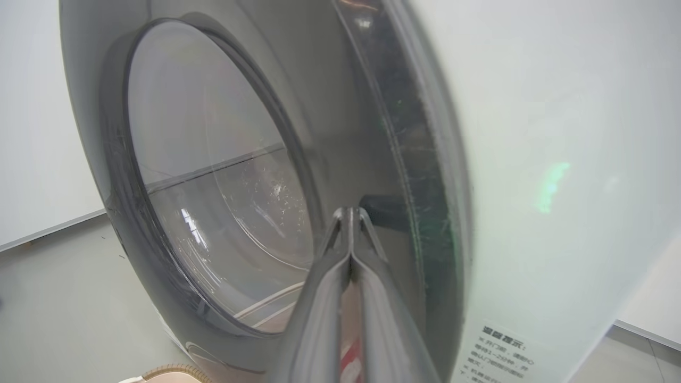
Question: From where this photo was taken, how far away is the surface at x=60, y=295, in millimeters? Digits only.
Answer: 635

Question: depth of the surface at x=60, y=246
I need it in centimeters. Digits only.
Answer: 78.9

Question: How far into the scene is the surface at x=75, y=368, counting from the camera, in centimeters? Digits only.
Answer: 49.2

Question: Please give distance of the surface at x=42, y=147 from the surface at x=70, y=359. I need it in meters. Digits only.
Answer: 0.569

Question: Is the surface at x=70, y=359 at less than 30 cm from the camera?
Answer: no

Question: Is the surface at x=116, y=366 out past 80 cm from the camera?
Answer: no

